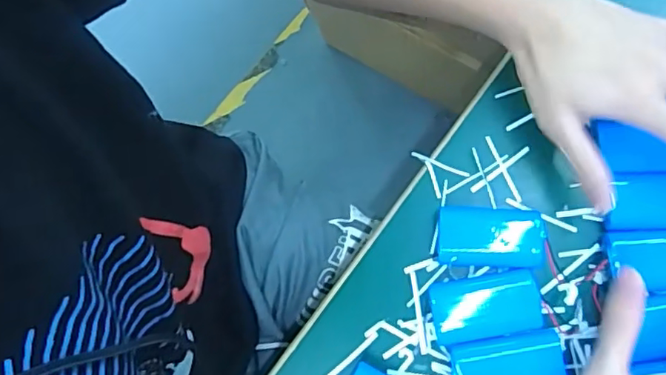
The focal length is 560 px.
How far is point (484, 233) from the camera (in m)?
0.36
